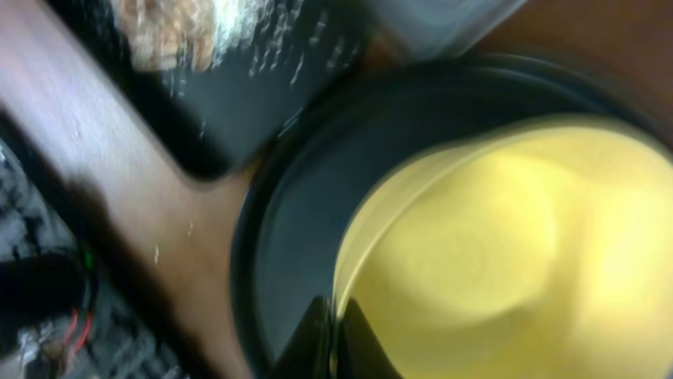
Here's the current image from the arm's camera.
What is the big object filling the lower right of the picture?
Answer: It is a smooth yellow dish that looks like a bowl.
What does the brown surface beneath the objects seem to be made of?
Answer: It seems to be made of wood.
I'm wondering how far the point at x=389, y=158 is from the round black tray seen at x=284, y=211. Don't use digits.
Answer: ten centimetres
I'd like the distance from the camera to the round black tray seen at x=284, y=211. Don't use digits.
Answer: twenty-nine centimetres
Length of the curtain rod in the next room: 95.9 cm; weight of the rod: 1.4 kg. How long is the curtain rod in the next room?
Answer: 95.9 cm
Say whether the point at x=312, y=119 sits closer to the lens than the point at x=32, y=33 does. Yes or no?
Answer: yes
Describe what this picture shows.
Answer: A blurry close-up shows a yellow bowl-like dish over a round black dish on a brown surface, with a dark tray-like object at the upper left and the dark tip of a gripper at the bottom.
